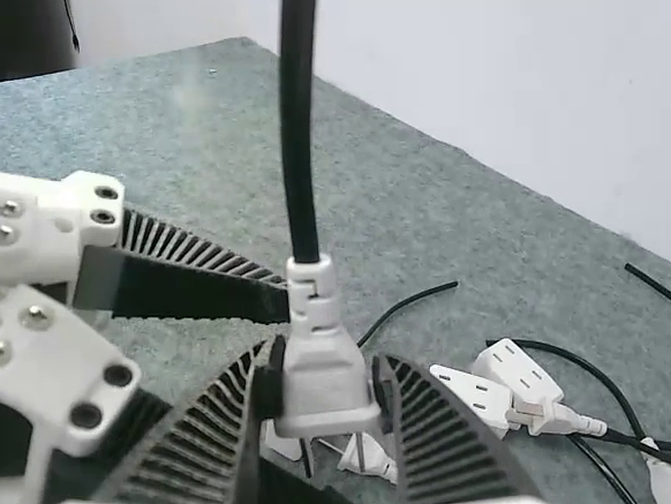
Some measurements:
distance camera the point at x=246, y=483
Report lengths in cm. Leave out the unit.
8.5
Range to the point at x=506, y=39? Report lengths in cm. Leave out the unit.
47.2
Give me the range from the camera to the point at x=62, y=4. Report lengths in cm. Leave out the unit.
103.7
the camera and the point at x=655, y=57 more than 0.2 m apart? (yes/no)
Yes.
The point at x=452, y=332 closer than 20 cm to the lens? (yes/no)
No.
